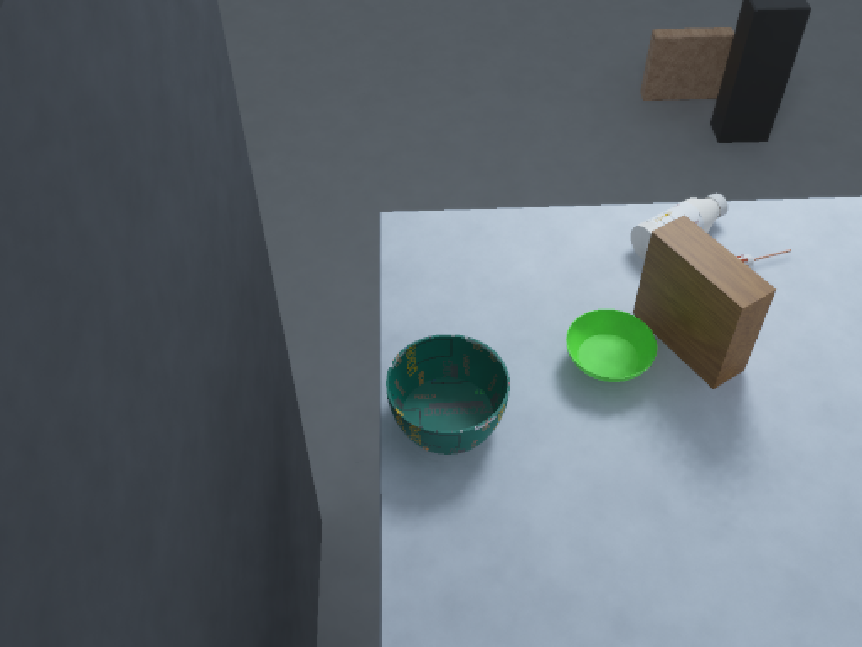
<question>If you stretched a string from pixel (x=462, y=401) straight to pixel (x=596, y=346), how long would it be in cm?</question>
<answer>17.0</answer>
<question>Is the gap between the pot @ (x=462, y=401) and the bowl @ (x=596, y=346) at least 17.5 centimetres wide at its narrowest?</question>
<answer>no</answer>
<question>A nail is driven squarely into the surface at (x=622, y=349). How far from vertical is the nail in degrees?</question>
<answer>1</answer>
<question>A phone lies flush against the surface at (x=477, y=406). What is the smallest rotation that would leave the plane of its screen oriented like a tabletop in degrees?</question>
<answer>0</answer>
